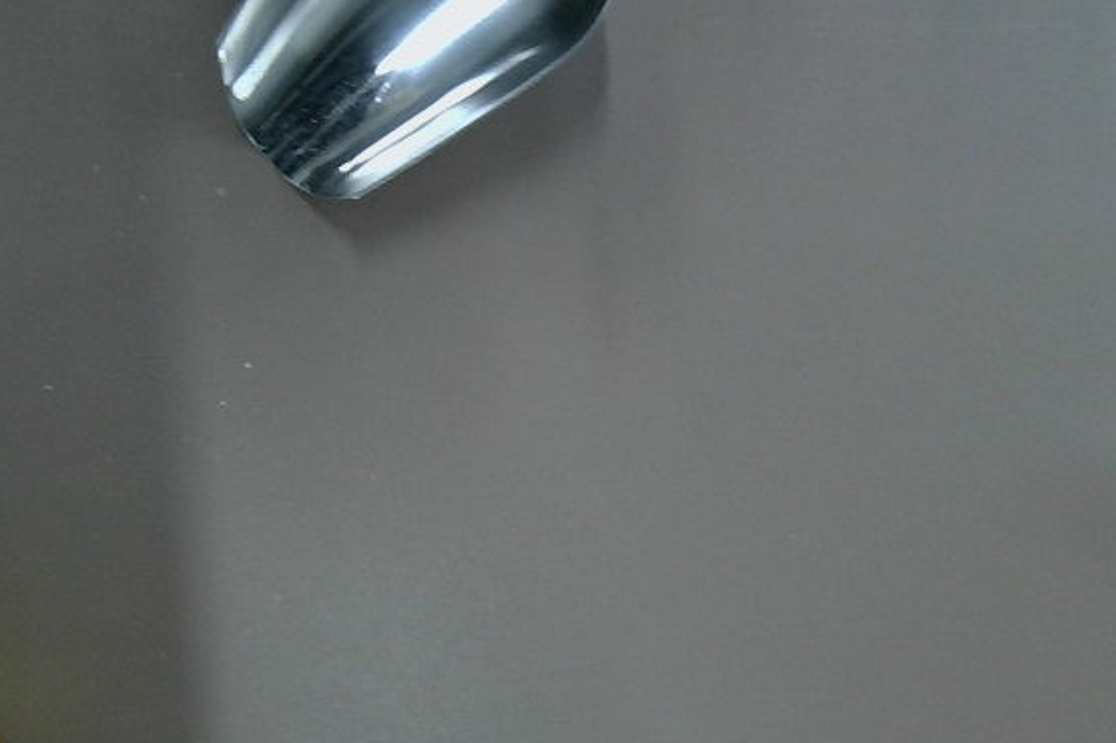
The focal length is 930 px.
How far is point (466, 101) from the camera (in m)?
0.314
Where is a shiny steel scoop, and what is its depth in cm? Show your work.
Position in the image: (382, 33)
Endpoints: (219, 58), (561, 58)
Apparent size = 561 - 219 = 342 px
Real size ~ 11.5 cm
Depth = focal length * real size / apparent size = 930 * 11.5 / 342 = 31.3 cm
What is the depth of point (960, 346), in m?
0.361
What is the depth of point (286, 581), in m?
0.346
